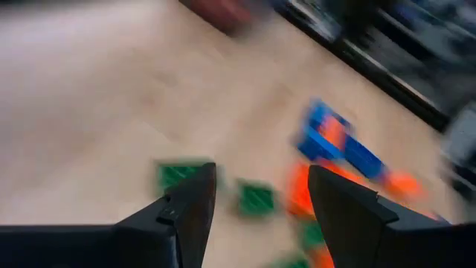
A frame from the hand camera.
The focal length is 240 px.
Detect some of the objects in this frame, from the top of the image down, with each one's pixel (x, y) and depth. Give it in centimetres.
- orange block: [331, 129]; 38.4 cm
- blue block: [313, 145]; 34.7 cm
- blue block: [355, 153]; 38.7 cm
- green block: [168, 174]; 24.9 cm
- orange block: [399, 184]; 39.4 cm
- green block: [256, 199]; 26.8 cm
- green block: [312, 236]; 27.3 cm

